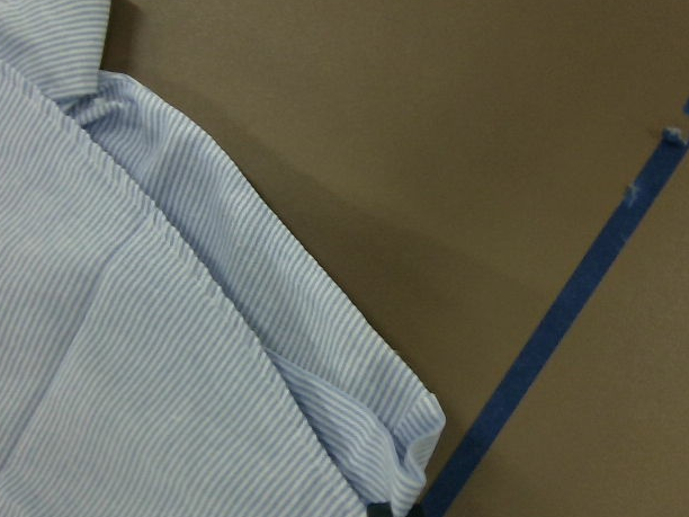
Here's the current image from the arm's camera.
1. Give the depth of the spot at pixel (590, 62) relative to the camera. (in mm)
194 mm
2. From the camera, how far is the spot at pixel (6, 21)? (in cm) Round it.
21 cm
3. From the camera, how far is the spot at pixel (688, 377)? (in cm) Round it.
19 cm
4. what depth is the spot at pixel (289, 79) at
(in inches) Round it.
8 in
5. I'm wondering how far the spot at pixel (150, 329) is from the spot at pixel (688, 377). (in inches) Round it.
8 in
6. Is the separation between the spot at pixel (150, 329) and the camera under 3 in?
no
